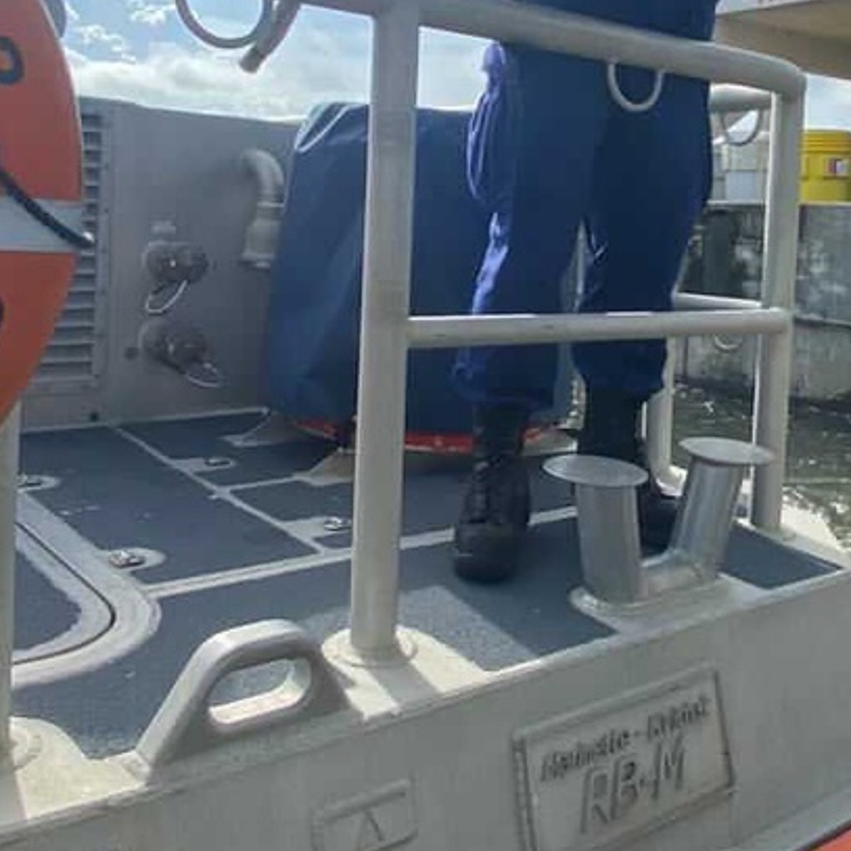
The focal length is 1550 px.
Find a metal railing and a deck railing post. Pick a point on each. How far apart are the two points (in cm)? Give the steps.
Metal railing: pixel (381, 222), depth ≈ 169.2 cm
Deck railing post: pixel (387, 329), depth ≈ 169.4 cm
Offset in the image plane ≈ 11.6 cm
Depth offset = 169.4 − 169.2 = 0.2 cm
Total distance = √(offset in the image plane² + depth offset²) = √(11.6² + 0.2²) = 11.6 cm
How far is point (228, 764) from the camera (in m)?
1.475
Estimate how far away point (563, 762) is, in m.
1.716
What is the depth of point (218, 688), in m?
1.496
